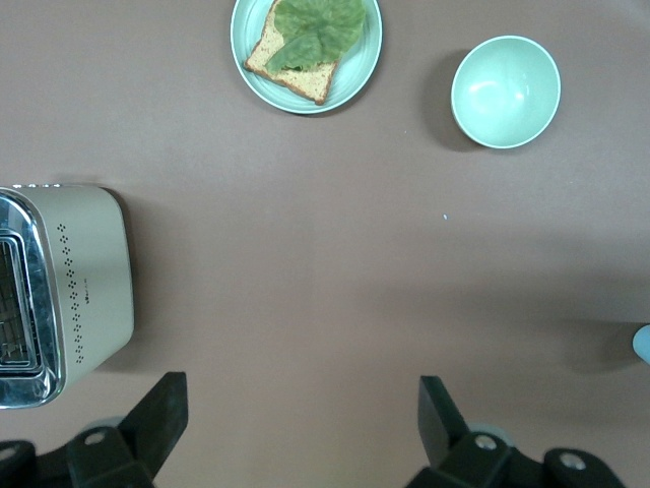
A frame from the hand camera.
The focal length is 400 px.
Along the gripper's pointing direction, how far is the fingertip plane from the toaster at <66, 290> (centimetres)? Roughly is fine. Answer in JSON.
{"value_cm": 28}
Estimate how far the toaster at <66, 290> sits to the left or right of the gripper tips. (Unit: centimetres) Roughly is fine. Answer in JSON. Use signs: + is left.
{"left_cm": 29}
